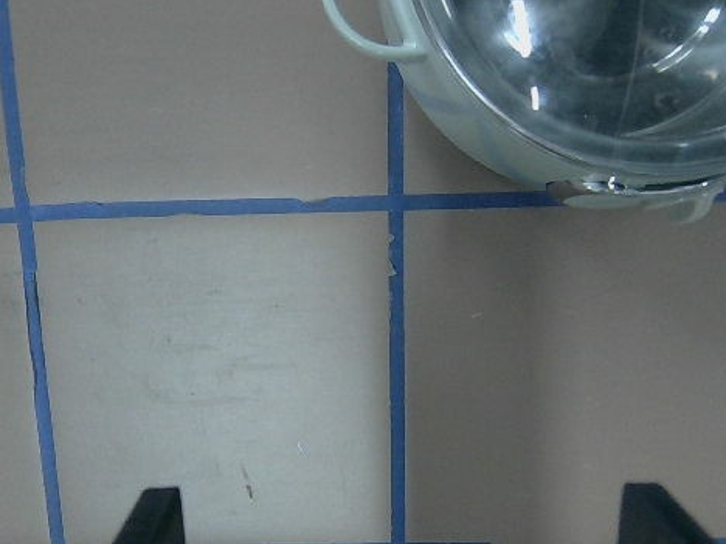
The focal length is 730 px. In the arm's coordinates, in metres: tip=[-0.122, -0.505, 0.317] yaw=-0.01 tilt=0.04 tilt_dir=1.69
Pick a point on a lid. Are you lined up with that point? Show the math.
Lid: at (661, 68)
Spot straight below the gripper: (379, 311)
Offset right in the picture ≈ 0.151 m
Offset up in the picture ≈ 0.137 m
Picture right, in the arm's axes = (cos(yaw), sin(yaw)) = (cos(-0.01), sin(-0.01)) = (1.000, -0.010)
Picture up, in the arm's axes = (-sin(yaw), cos(yaw)) = (0.010, 1.000)
Move = offset right × picture right + offset up × picture up = 0.151 × (1.000, -0.010) + 0.137 × (0.010, 1.000) = (0.152, 0.135) m
Goal = tip + move = (-0.122, -0.505) + (0.152, 0.135) = (0.030, -0.370) m
Distance to move = √(0.152² + 0.135²) = 0.203 m
Lined up (within 0.02 m)? 0.203 ≥ 0.02, so no
